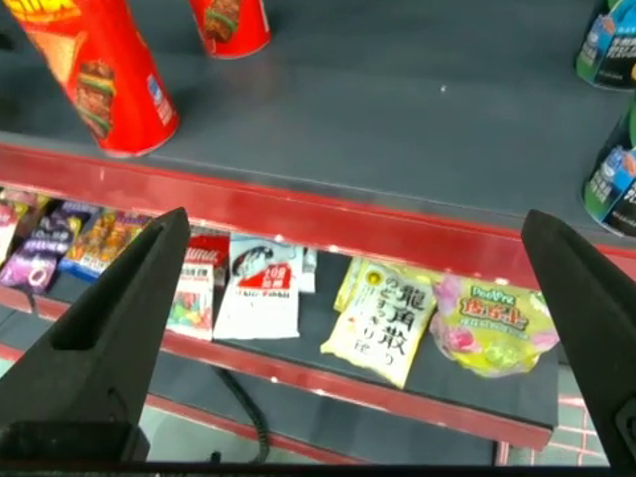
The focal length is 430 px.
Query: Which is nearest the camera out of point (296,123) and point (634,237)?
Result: point (634,237)
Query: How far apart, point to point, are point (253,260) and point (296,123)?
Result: 40.3 centimeters
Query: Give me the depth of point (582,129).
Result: 30.8 centimeters
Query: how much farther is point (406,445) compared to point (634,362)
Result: 84.2 centimeters
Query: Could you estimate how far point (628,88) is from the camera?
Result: 32.6 centimeters
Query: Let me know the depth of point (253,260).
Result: 71.4 centimeters
